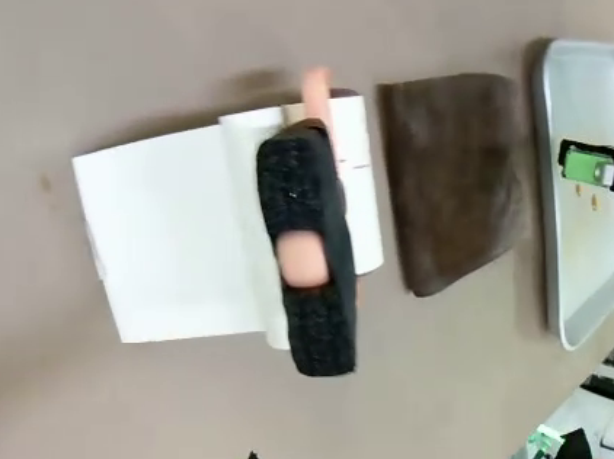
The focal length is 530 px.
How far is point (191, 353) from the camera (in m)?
0.297
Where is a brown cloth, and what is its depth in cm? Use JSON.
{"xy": [450, 128], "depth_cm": 40.4}
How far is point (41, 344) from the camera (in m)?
0.234
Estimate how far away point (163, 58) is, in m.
0.251
